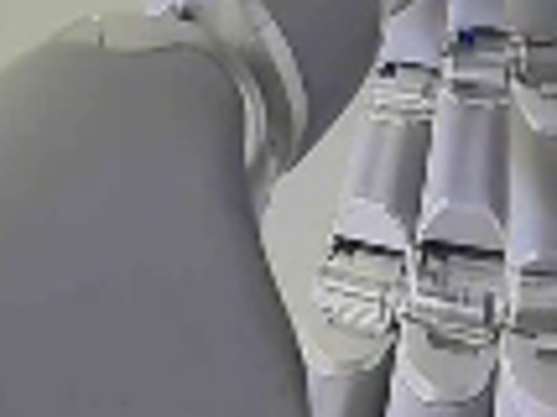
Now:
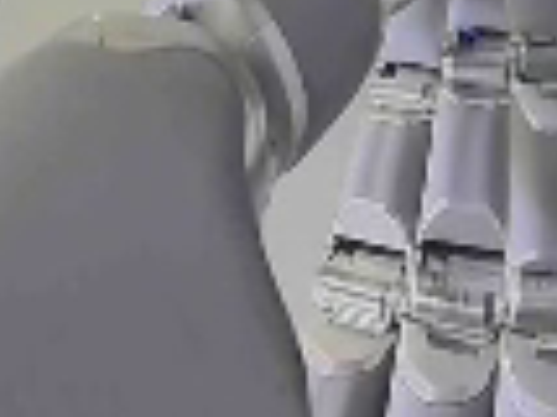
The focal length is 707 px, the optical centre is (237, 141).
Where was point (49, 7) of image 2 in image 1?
out of view
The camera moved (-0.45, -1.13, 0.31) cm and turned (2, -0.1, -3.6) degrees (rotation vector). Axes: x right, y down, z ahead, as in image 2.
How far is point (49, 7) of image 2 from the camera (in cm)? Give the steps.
Same point in image 1: out of view, so can't triangulate
Depth by eye: about 121.7 cm
